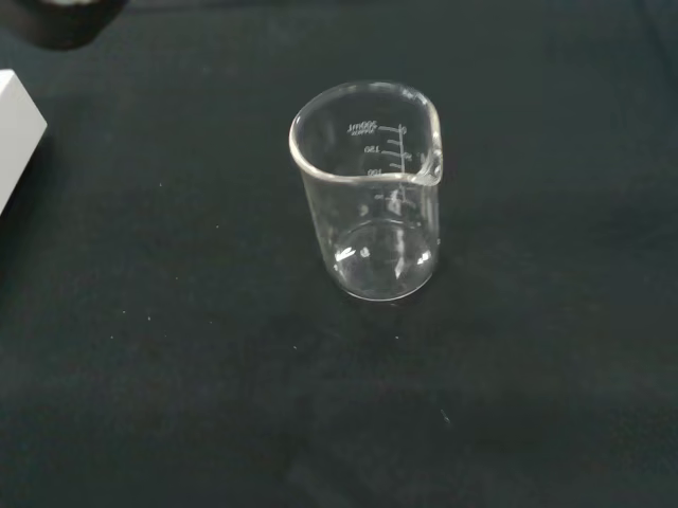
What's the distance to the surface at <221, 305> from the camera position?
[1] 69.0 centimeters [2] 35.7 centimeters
[2]
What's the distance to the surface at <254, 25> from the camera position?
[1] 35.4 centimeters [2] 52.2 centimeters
[2]
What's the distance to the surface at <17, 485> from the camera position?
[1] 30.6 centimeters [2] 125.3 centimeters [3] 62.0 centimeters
[1]
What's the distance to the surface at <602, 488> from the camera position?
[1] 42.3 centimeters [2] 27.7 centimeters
[2]
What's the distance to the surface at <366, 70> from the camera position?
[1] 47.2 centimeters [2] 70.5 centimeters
[1]
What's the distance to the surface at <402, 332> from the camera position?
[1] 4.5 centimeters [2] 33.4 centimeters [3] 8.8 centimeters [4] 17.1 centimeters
[2]
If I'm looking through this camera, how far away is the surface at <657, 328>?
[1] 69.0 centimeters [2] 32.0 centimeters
[2]
